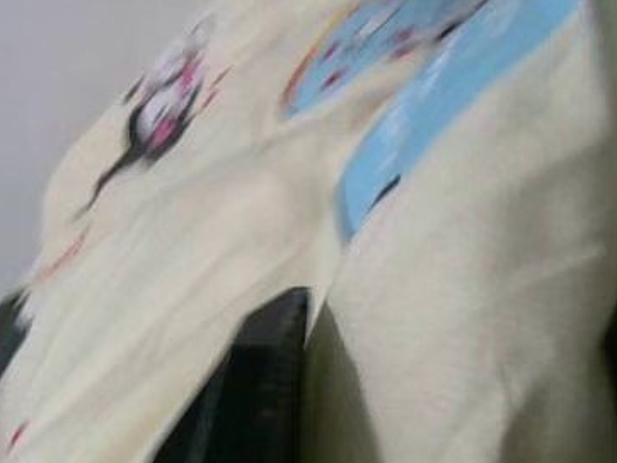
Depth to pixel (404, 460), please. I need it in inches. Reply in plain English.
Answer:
3.0 inches from the camera.
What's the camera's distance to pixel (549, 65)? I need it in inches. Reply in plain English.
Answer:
The camera is 3.9 inches from pixel (549, 65).
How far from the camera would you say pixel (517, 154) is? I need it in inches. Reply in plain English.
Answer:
3.5 inches.
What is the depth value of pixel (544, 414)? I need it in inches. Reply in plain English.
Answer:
The depth is 2.9 inches.
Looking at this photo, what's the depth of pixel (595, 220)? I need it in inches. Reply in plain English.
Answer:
That's 3.3 inches.
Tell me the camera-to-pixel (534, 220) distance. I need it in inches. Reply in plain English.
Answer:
I'd estimate 3.3 inches.
